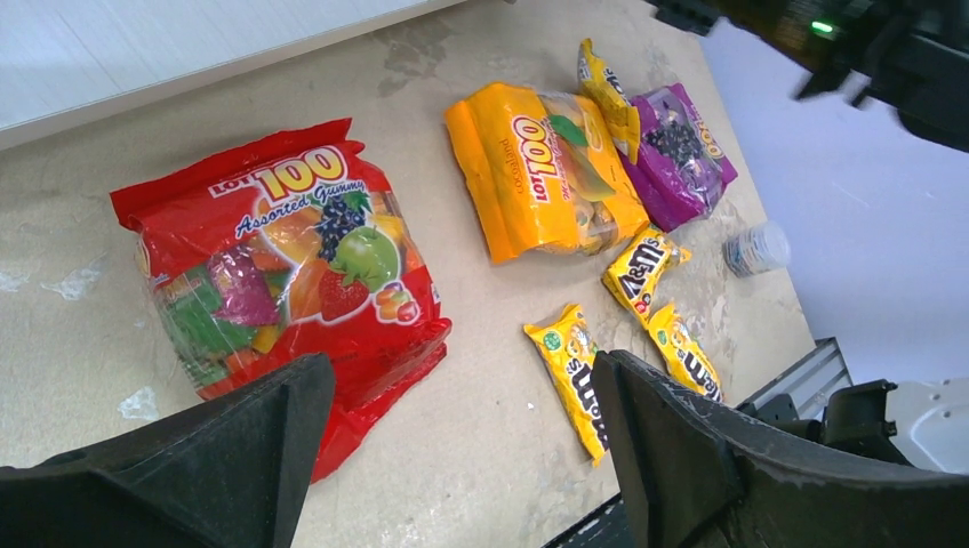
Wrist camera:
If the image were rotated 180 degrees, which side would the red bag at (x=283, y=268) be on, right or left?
right
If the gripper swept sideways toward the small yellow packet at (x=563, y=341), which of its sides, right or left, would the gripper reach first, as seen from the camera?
left
